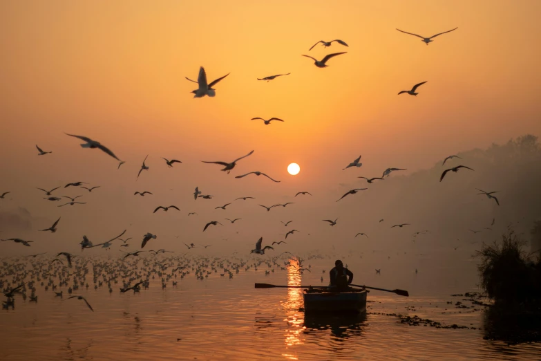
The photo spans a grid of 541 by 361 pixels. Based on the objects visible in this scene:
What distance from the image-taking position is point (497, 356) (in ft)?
93.1

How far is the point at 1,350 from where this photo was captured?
100 feet

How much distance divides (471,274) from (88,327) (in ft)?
182

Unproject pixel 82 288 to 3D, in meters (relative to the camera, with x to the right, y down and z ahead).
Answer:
(-16.95, 9.75, 58.47)

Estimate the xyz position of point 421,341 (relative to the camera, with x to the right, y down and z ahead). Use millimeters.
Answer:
(7494, 7993, 32250)

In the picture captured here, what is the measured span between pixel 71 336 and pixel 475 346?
67.2 ft

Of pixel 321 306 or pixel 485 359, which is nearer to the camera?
pixel 485 359

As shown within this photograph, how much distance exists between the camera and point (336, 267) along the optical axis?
42.5 metres

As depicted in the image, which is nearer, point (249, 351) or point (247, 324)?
point (249, 351)

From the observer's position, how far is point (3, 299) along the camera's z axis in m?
51.2

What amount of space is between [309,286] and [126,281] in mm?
28107

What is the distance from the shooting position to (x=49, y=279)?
6481 centimetres

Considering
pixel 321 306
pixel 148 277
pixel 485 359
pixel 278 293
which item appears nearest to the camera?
pixel 485 359

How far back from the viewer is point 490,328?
35.3 metres

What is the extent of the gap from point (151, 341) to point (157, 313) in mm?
10385

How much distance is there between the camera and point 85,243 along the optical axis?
4109cm

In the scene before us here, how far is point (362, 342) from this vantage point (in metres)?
32.5

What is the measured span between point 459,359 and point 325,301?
13.1m

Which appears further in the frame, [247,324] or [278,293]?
[278,293]

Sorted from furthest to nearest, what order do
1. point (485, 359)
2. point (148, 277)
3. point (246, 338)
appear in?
point (148, 277), point (246, 338), point (485, 359)

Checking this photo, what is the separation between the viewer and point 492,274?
42.2 meters

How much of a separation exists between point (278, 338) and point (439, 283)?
37.1 m

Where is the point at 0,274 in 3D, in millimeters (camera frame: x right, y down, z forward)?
(-31207, 10815, 74875)
